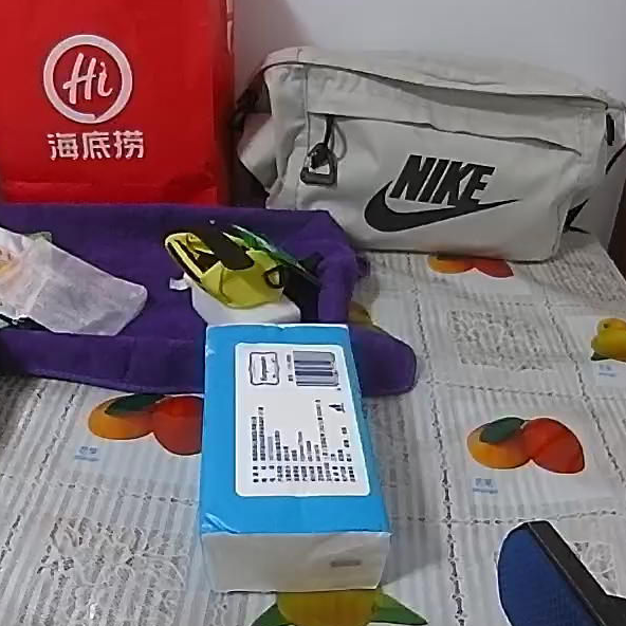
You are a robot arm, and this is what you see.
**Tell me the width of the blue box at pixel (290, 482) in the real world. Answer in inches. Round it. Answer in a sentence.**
The width of the blue box at pixel (290, 482) is 3 inches.

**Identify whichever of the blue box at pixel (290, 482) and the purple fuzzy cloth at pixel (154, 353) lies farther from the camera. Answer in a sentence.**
Comparing the blue box at pixel (290, 482) with the purple fuzzy cloth at pixel (154, 353), the object at greater depth is the purple fuzzy cloth.

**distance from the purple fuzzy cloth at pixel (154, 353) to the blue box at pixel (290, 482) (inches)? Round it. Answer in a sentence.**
The distance from the purple fuzzy cloth at pixel (154, 353) to the blue box at pixel (290, 482) is 6 inches.

